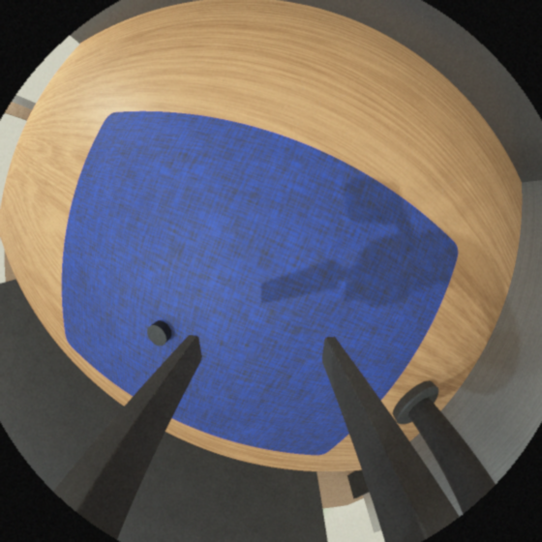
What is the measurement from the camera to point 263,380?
20.0 cm

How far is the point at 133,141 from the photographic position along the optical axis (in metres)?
0.155

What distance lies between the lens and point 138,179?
0.164 metres

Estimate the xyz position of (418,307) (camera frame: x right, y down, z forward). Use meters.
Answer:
(0.180, 0.044, 0.184)

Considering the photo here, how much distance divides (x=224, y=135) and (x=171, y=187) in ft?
0.245

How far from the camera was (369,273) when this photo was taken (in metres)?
0.178

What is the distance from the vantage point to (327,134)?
0.156 meters

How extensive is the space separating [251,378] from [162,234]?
0.187 m

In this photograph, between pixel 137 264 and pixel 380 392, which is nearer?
pixel 137 264

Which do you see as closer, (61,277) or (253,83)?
(253,83)

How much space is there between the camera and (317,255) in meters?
0.176

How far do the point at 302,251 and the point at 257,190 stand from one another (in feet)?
0.231

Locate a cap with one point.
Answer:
(159, 333)

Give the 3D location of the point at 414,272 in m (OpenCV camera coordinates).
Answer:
(0.164, 0.002, 0.178)

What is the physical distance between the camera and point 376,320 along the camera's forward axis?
18.7cm

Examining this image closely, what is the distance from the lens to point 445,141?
147mm

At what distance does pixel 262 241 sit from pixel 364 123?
178 millimetres
